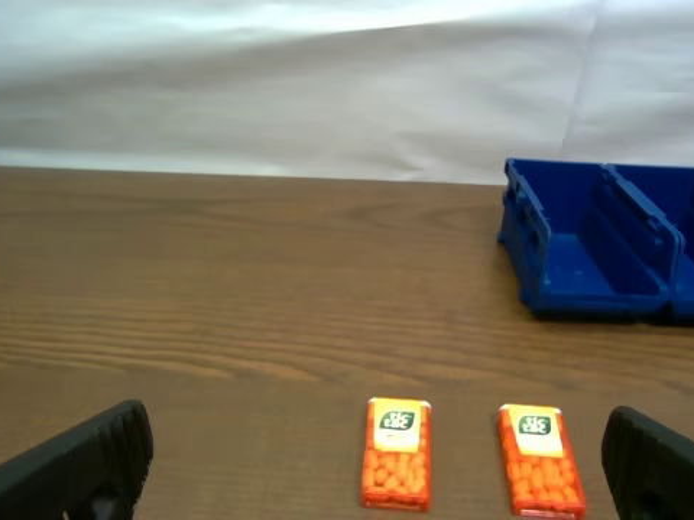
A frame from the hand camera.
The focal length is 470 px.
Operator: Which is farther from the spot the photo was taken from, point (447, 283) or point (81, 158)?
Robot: It would be point (81, 158).
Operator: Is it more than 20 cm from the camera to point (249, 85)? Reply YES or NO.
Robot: YES
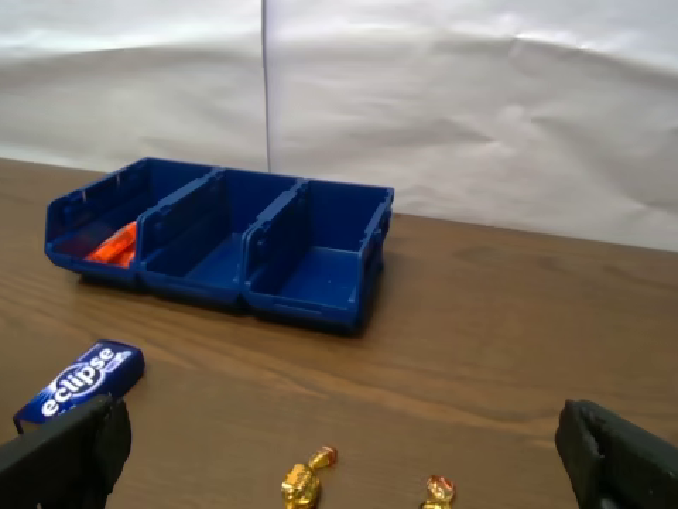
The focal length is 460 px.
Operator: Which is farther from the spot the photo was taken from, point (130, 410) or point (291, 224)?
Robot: It would be point (291, 224).
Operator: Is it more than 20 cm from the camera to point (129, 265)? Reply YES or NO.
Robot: YES
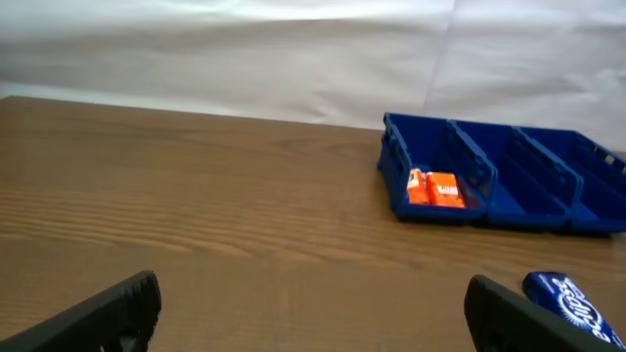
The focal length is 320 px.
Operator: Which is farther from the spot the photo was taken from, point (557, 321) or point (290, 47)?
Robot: It would be point (290, 47).
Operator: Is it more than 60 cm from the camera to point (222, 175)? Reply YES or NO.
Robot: NO
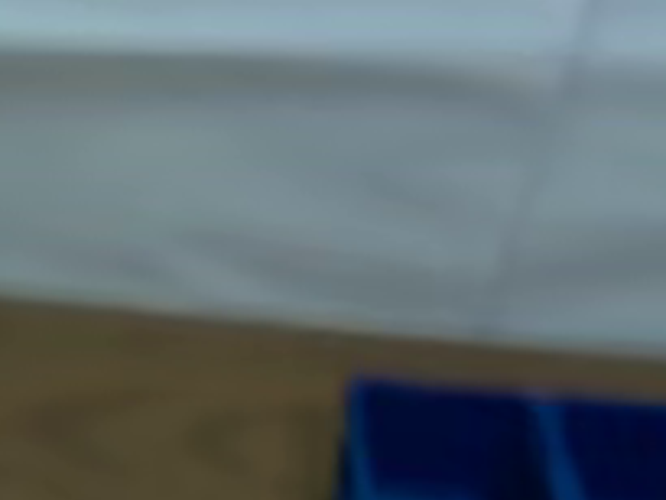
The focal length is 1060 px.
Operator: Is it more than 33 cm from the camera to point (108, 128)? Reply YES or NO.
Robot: YES
